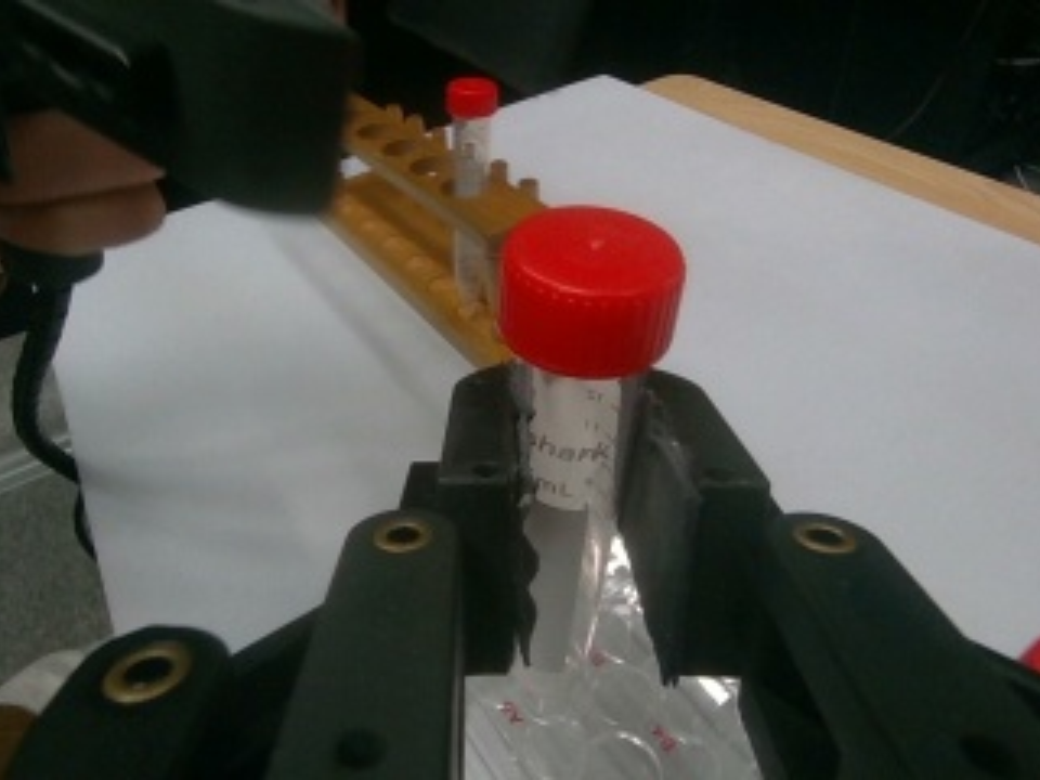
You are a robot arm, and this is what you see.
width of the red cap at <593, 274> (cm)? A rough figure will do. roughly 2 centimeters
